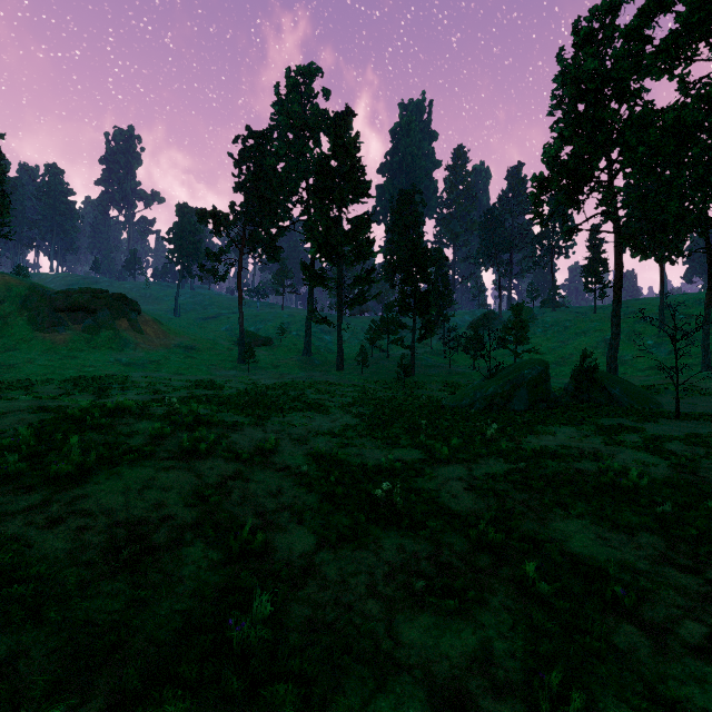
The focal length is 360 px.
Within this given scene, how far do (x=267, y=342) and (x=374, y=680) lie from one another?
5807 cm

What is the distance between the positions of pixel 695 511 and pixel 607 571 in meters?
3.77

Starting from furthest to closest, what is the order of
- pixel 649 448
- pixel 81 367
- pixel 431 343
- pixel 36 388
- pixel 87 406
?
1. pixel 431 343
2. pixel 81 367
3. pixel 36 388
4. pixel 649 448
5. pixel 87 406

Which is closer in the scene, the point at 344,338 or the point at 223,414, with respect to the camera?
the point at 223,414

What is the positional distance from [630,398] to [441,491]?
22.2 metres

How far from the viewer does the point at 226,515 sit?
6.68m

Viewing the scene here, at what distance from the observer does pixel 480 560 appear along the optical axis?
6004 millimetres

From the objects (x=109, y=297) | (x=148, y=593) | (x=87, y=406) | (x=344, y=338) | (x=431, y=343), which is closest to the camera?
(x=148, y=593)

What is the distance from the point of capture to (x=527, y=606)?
4.90m

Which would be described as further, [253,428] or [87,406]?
[253,428]

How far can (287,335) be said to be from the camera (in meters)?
69.0

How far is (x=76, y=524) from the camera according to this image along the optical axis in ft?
17.2

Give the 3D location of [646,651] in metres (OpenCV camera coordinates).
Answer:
(3.41, 3.46, 4.17)

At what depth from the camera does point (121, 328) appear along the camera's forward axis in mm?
46750

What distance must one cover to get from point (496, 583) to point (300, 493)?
15.7ft

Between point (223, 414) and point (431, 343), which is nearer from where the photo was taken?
point (223, 414)

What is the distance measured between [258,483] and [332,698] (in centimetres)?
546

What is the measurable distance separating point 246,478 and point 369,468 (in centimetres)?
376

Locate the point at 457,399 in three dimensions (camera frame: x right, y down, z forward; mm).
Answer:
(6675, 2881, 23344)

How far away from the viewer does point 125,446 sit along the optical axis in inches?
323

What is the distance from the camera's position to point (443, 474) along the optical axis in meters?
10.4

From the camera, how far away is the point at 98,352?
132 feet

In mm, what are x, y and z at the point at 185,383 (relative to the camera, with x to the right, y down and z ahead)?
(-15515, 2476, 32344)
